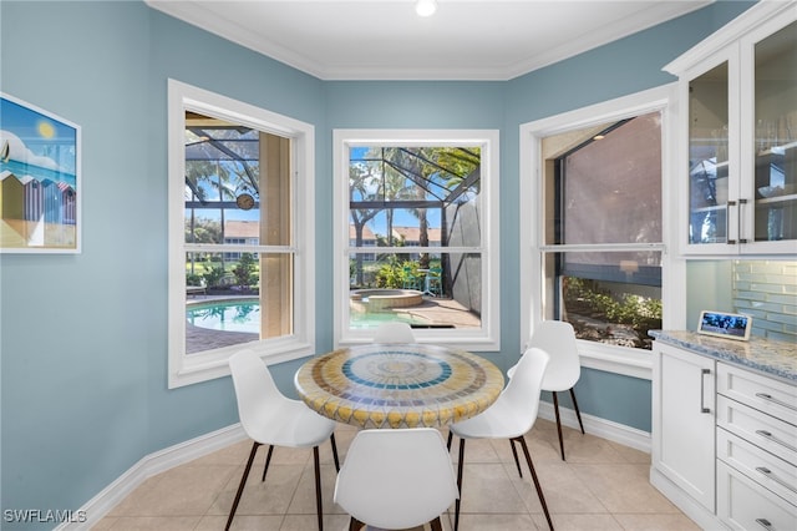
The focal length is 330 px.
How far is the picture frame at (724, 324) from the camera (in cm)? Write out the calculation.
Edge pixels: (698, 321), (751, 329)
True size ≈ 28.7 cm
Size in the image = √((751 - 698)² + (329 - 321)²) = 54 px
Depth = focal length × true size / size in the image = 330 × 28.7 / 54 = 175.4 cm
